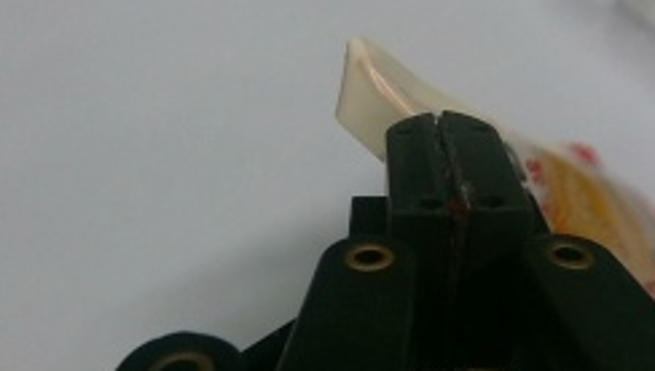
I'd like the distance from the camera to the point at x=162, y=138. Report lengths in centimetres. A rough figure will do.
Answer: 27
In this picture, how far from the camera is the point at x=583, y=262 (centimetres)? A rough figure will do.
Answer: 7
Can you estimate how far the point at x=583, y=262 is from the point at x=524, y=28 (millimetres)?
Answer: 259
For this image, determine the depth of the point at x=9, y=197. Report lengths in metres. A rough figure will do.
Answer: 0.25
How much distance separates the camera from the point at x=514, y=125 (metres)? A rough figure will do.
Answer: 0.26
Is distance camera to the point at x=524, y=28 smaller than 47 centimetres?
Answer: Yes
